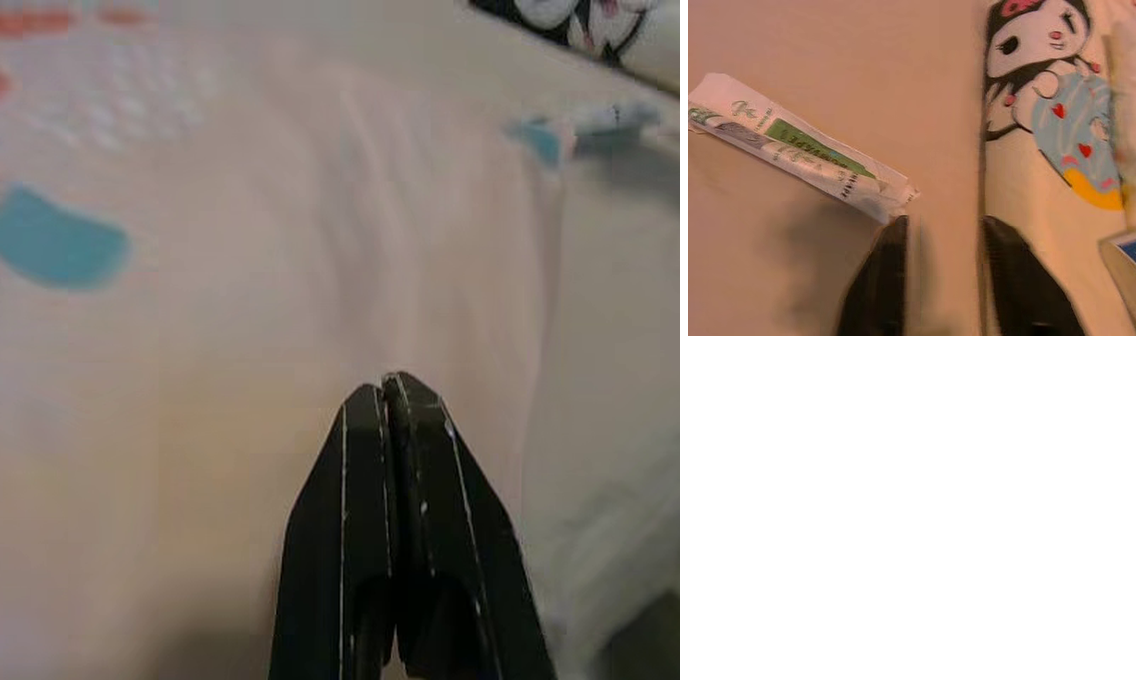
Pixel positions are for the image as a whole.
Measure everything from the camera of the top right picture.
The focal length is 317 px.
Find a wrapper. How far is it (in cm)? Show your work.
Position in the image: (796, 149)
Edge pixels: (689, 93), (911, 200)
Size in pixels = √((911 - 689)² + (200 - 93)²) = 246 px
True size ≈ 15.6 cm
Distance = focal length × true size / size in pixels = 317 × 15.6 / 246 = 20.1 cm
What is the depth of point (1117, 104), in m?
0.266
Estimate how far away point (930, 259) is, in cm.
21.4
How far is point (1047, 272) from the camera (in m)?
0.079
